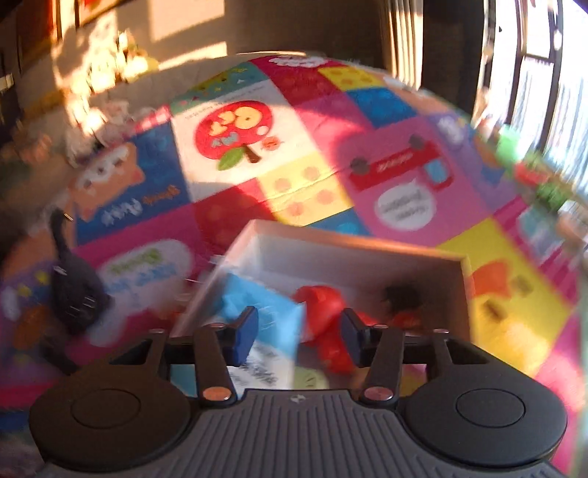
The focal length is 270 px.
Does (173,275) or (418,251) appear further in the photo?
(173,275)

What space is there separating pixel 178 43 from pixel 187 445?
1586 millimetres

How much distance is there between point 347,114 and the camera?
0.400m

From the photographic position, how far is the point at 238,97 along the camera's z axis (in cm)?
43.0

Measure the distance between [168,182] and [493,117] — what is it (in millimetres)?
3524

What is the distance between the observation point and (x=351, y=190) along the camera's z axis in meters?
0.367

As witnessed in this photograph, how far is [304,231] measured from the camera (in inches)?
9.73

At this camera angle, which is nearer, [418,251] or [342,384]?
[342,384]

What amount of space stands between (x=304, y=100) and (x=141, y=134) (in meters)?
0.298

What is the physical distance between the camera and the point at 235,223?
0.348m

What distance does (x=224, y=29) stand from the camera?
3.214 feet

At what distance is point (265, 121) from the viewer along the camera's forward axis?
0.404m

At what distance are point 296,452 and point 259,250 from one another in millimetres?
235

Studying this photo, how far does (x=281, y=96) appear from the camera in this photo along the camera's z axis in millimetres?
422

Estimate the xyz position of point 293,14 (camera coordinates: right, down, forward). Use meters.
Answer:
(-0.019, -1.058, 0.910)

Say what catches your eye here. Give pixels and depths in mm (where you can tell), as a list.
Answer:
- black plush cat (74, 283): 202 mm
- blue packet (257, 305)
- red toy (323, 302): 205 mm
- box (353, 250): 237 mm

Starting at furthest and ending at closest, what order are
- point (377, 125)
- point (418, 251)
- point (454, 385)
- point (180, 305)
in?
1. point (377, 125)
2. point (180, 305)
3. point (418, 251)
4. point (454, 385)

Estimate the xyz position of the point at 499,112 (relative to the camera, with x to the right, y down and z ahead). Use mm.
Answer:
(2430, -1621, 2311)
